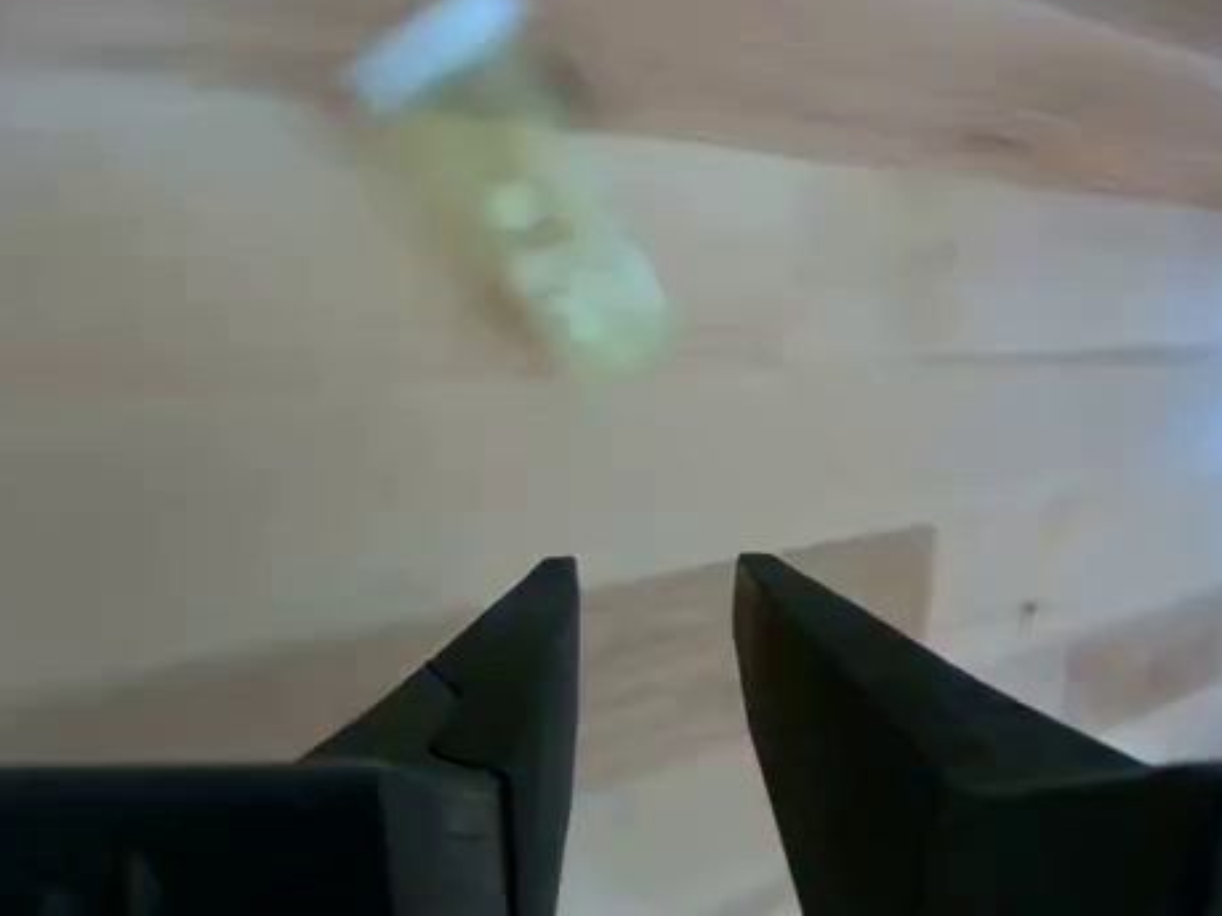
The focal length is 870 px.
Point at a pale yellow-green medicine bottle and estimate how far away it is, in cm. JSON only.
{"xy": [448, 86], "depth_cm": 14.5}
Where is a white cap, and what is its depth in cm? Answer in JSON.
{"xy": [459, 27], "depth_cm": 14.5}
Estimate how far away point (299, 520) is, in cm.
14.3
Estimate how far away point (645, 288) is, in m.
0.172
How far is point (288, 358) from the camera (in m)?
0.138
